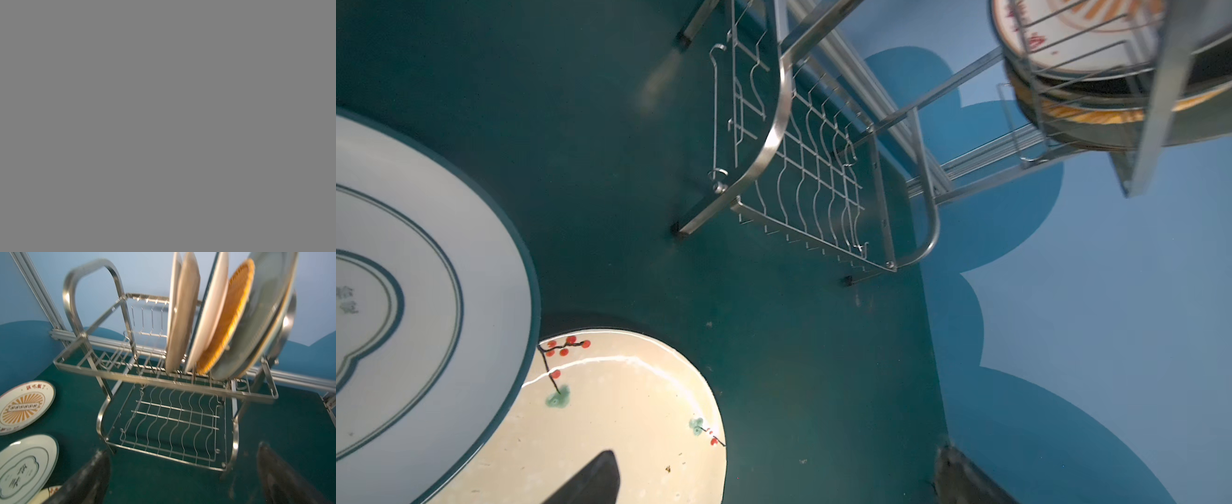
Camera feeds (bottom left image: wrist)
> Compare the depth of the point at column 236, row 378 and the point at column 289, row 365. Which is farther?
The point at column 289, row 365
> Estimate the distance between the camera and the point at column 73, row 413. Roughly is fine.
Approx. 22 inches
> Work out whether the point at column 243, row 476 or the point at column 182, row 314 is the more distant one.
The point at column 243, row 476
> What's the camera's distance to the point at column 214, row 337? Roughly is fine.
Approx. 7 inches
> How far away from the viewer does the point at column 55, row 485 sit? Roughly is fine.
Approx. 17 inches
> Give an estimate of the distance between the point at column 182, row 314 and the point at column 214, row 337. Roughly is fine.
Approx. 2 inches
> What is the direct line distance between the point at column 236, row 378 and the point at column 289, row 365? Roughly is fine.
Approx. 19 inches
